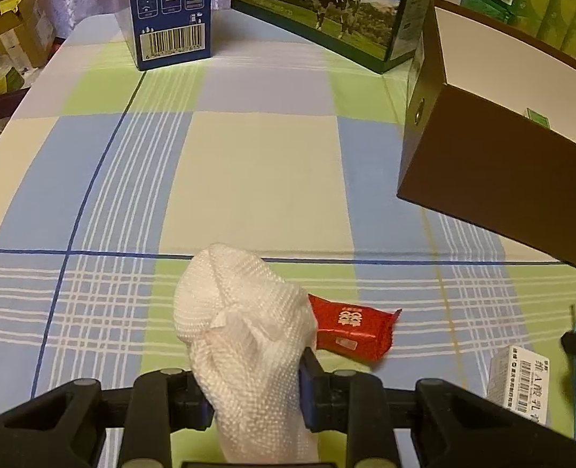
**Question:** Between the spot at (x=122, y=143) and the spot at (x=562, y=282), how far is it? Use cm. Digits only.
**Answer:** 43.4

**Question:** Quick check: how far is the spot at (x=6, y=247) from the spot at (x=509, y=371)? Use cm. Digits only.
**Answer:** 38.4

**Question:** camera to the spot at (x=519, y=92) distance pls
Use cm. Digits only.
**Answer:** 44.1

**Question:** distance camera the spot at (x=6, y=247)
Use cm. Digits only.
**Answer:** 26.2

**Question:** Which one is less deep in the scene, the spot at (x=562, y=282) or the spot at (x=26, y=395)?
**Answer:** spot at (x=26, y=395)

**Question:** More than 20 centimeters between the camera and the spot at (x=122, y=143)? (yes/no)
**Answer:** yes

**Question:** Depth estimate for the spot at (x=265, y=165), please. Use cm. Digits only.
**Answer:** 34.4

**Question:** Give me the range from the camera to the spot at (x=509, y=371). Use cm. Digits only.
**Answer:** 22.4

